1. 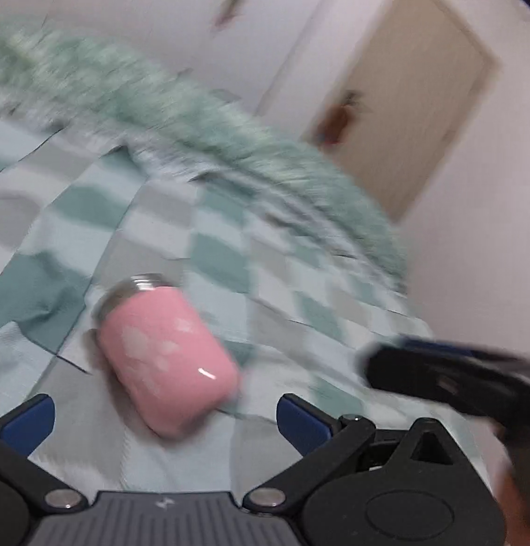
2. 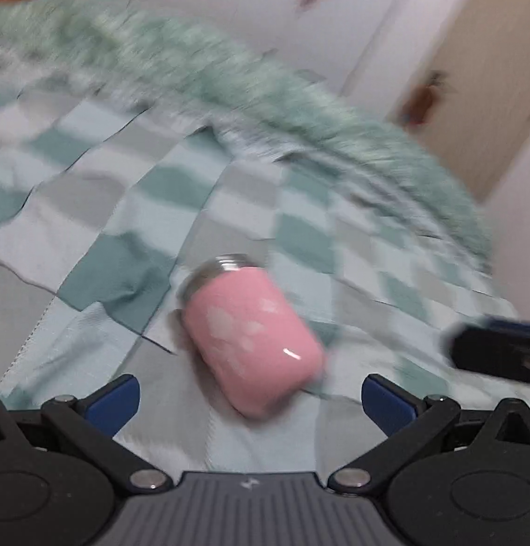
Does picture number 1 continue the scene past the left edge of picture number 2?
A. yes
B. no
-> B.
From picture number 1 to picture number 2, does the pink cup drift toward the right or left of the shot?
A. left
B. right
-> B.
